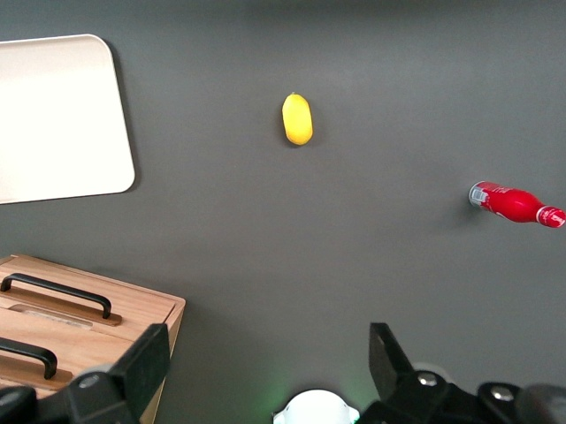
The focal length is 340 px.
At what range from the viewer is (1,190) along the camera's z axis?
1.986 feet

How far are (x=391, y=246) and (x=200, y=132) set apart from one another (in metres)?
0.41

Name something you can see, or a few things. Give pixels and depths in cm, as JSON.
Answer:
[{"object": "yellow lemon", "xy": [297, 118], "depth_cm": 55.2}, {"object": "coke bottle", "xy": [513, 203], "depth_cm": 52.0}, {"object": "wooden drawer cabinet", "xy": [71, 309], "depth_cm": 52.8}, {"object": "cream-white tray", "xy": [53, 115], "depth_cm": 57.8}]

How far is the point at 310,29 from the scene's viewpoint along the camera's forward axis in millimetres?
562

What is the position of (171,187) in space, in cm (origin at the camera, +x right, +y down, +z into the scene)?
(-21.0, -4.5, 61.6)

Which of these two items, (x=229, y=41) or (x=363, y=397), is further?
(x=363, y=397)

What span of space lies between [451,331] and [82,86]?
0.84 meters

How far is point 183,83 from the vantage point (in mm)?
576

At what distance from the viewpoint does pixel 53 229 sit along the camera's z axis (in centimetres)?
62.7

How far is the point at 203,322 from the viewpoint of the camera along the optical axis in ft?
2.23

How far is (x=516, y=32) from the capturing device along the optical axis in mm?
572

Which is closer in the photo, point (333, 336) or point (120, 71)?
point (120, 71)

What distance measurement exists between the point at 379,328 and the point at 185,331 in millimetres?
636

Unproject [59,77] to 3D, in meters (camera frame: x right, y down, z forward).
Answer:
(-0.381, -0.227, 0.565)

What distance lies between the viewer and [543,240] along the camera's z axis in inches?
26.04

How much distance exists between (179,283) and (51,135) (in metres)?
0.35

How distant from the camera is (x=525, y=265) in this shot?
0.67 meters

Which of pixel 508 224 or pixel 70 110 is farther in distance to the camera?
pixel 508 224
